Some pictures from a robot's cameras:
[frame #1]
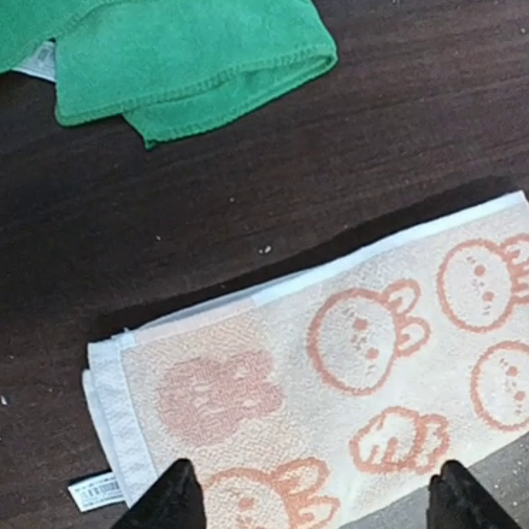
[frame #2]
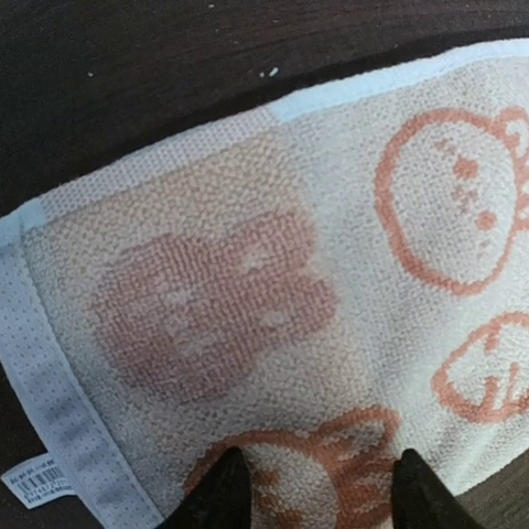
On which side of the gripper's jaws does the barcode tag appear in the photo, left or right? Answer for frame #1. left
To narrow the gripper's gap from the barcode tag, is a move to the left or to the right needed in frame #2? left
